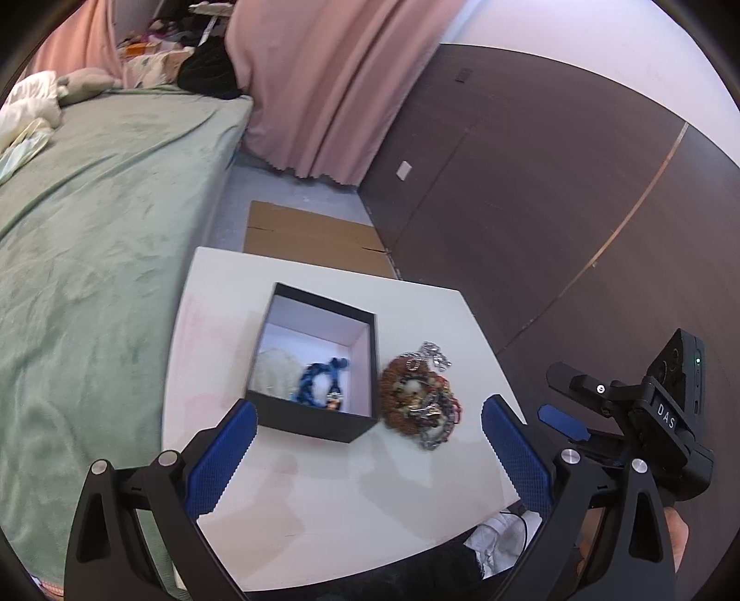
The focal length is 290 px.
Ranking the surface at (263, 508) and the surface at (391, 333) by depth, the farther comes out as the surface at (391, 333).
Of the surface at (377, 186) and the surface at (344, 560), the camera is closer to the surface at (344, 560).
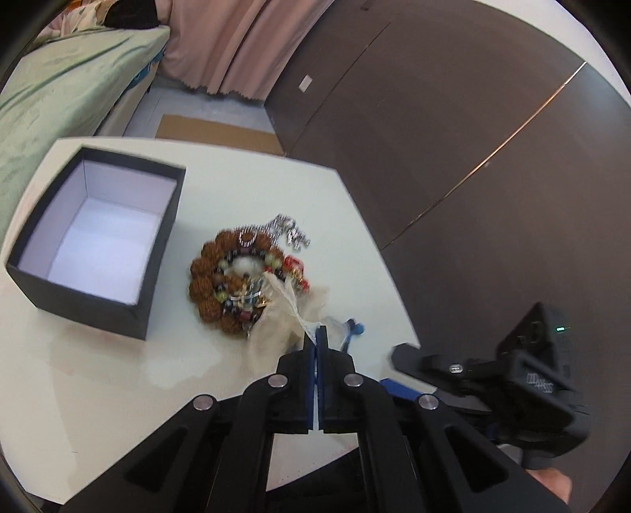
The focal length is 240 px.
Ranking the surface at (172, 232) and the surface at (230, 427) by depth, the farther comes out as the surface at (172, 232).
Of the surface at (193, 370) and the surface at (471, 307), the camera is closer to the surface at (193, 370).
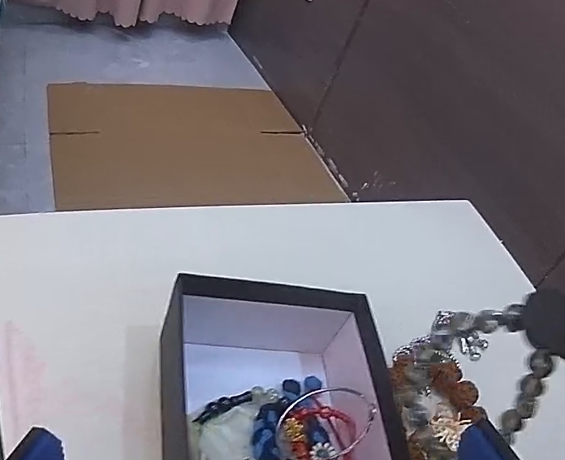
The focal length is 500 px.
Ranking the surface at (58, 38) and the surface at (23, 166) by depth, the farther comes out as the surface at (58, 38).
Of the surface at (362, 388) and the surface at (214, 110), the camera is closer to the surface at (362, 388).
